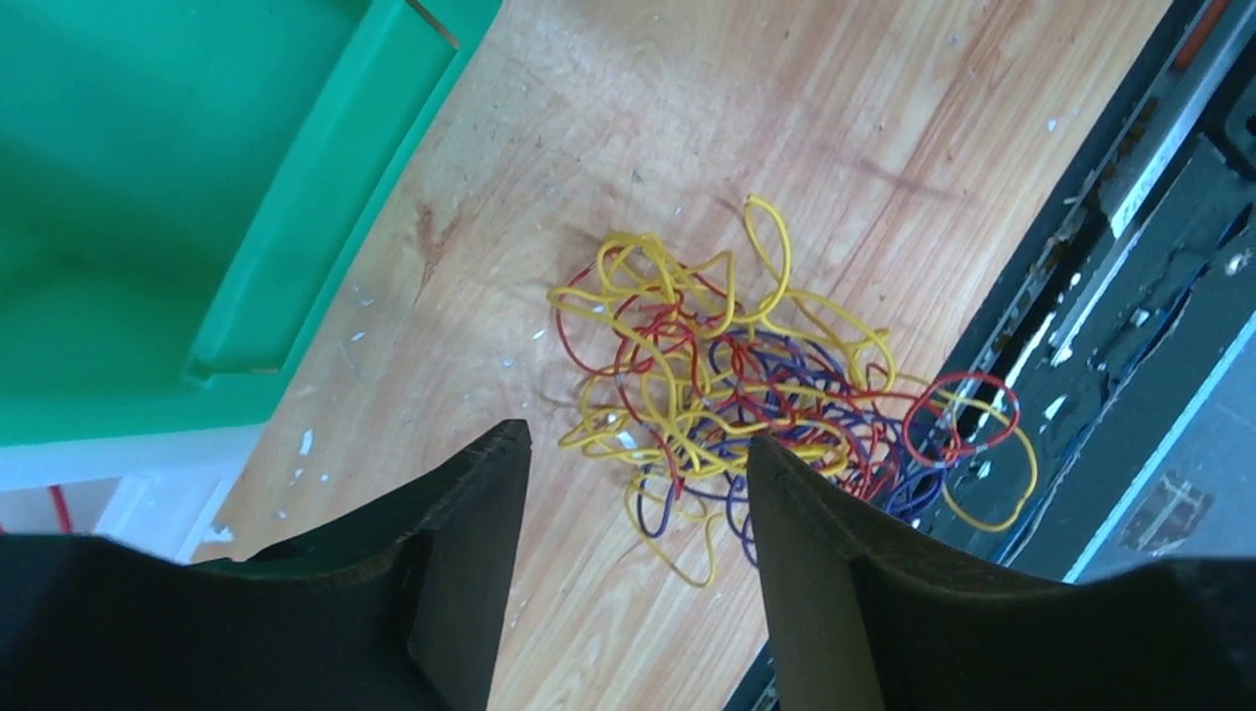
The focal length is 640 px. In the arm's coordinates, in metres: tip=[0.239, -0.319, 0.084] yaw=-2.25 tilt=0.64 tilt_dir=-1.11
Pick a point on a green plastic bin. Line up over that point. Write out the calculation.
Green plastic bin: pixel (215, 122)
Spot straight below the gripper: (576, 354)
Error right in the image ≈ -0.094 m
Error up in the image ≈ 0.070 m
Image right, in the arm's axes = (cos(yaw), sin(yaw)) = (cos(-2.25), sin(-2.25)) = (-0.628, -0.778)
Image up, in the arm's axes = (-sin(yaw), cos(yaw)) = (0.778, -0.628)
Move = error right * image right + error up * image up = -0.094 * (-0.628, -0.778) + 0.070 * (0.778, -0.628) = (0.113, 0.029) m
New position = tip + move = (0.239, -0.319) + (0.113, 0.029) = (0.352, -0.290) m
Length of the move = sqrt(0.113^2 + 0.029^2) = 0.117 m
Already lined up (within 0.02 m)? 0.117 >= 0.02, so no
